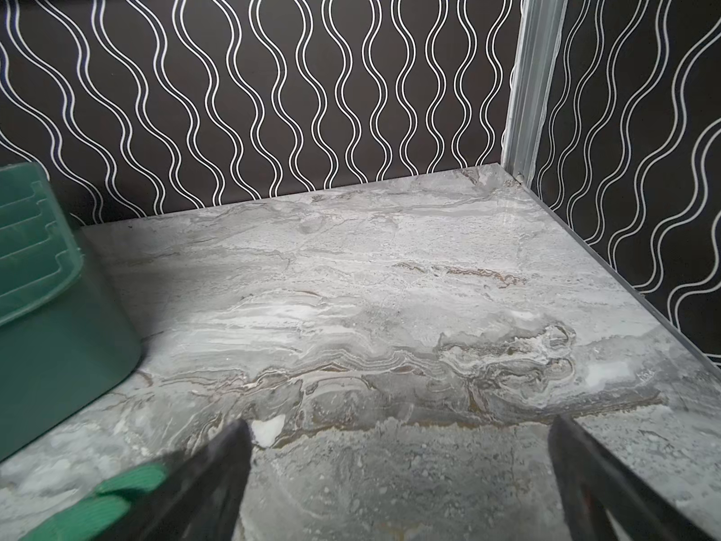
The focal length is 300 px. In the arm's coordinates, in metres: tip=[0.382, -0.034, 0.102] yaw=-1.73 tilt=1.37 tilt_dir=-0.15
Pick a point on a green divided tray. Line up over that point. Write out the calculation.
Green divided tray: pixel (61, 339)
Spot straight below the gripper: (411, 526)
Gap right in the picture ≈ -0.203 m
Gap up in the picture ≈ 0.075 m
Picture right, in the arm's axes = (cos(yaw), sin(yaw)) = (cos(-1.73), sin(-1.73)) = (-0.159, -0.987)
Picture up, in the arm's axes = (-sin(yaw), cos(yaw)) = (0.987, -0.159)
Move = gap right · picture right + gap up · picture up = -0.203 · (-0.159, -0.987) + 0.075 · (0.987, -0.159) = (0.106, 0.188) m
New position = tip + move = (0.382, -0.034) + (0.106, 0.188) = (0.488, 0.154) m
Length of the move = √(0.106² + 0.188²) = 0.216 m
Lined up to begin with (within 0.02 m)? 0.216 ≥ 0.02, so no
